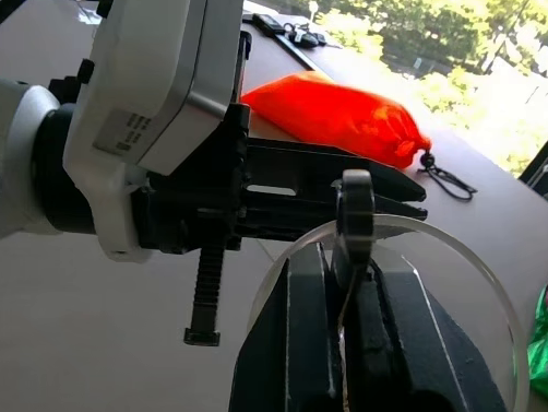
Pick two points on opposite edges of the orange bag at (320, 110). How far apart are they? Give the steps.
Physical span ≈ 20.2 cm
Endpoints: (258, 88), (428, 150)
Span in the image = √((428 - 258)² + (150 - 88)²) = 181 px
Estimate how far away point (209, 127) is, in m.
0.110
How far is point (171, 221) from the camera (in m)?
0.153
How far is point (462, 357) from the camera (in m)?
0.064
